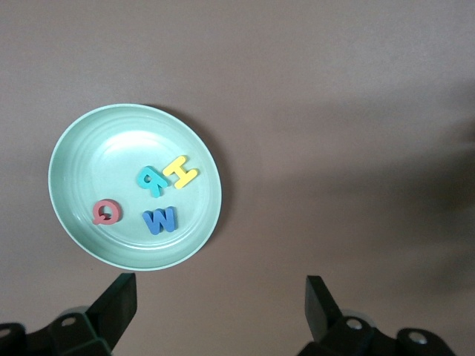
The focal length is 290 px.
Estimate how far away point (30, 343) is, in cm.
10.0
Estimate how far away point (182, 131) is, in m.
0.317
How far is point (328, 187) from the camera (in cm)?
35.1
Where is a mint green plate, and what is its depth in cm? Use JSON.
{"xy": [99, 157], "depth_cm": 33.9}
